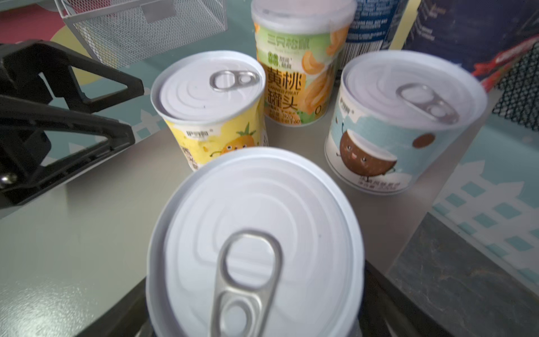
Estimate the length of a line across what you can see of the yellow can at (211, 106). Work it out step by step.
Actual size: about 6.1 cm
Edge pixels: (166, 122), (264, 88)
Size in pixels = sqrt((264 - 166)^2 + (122 - 88)^2) = 104 px
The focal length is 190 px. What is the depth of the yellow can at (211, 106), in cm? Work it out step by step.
Depth = focal length * actual size / size in pixels = 190 * 6.1 / 104 = 11.1 cm
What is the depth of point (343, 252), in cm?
6.5
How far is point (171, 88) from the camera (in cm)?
12.7
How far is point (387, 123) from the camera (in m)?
0.098
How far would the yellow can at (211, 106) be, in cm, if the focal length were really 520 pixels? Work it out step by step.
Depth = focal length * actual size / size in pixels = 520 * 6.1 / 104 = 30.5 cm
